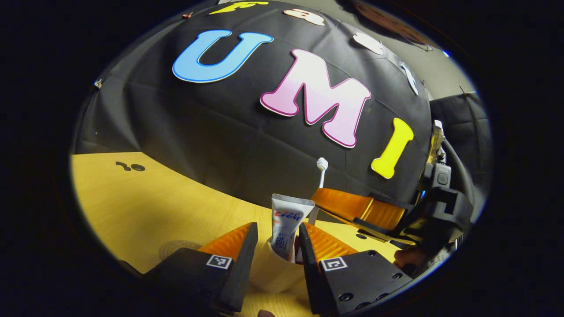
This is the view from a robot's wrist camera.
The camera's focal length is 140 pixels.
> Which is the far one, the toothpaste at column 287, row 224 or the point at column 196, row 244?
the point at column 196, row 244
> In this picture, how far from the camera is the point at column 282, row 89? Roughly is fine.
0.37 meters
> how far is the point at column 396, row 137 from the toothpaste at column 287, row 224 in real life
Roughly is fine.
0.65 meters
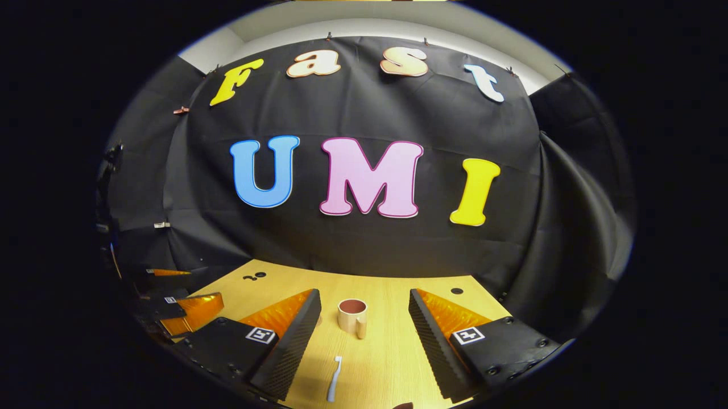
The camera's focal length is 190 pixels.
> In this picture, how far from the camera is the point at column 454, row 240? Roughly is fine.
0.65 meters
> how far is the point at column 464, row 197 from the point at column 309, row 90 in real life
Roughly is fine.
0.76 meters
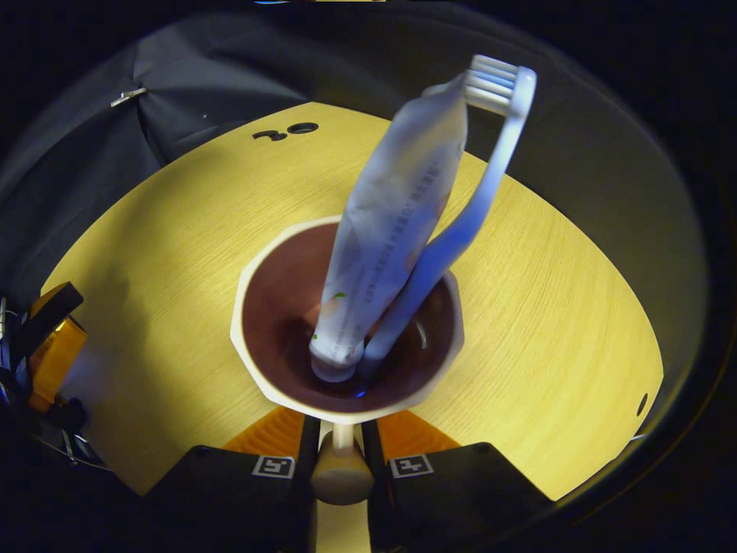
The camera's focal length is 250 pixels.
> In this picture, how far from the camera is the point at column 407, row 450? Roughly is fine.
0.07 meters
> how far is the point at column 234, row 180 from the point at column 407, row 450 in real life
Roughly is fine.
0.36 meters
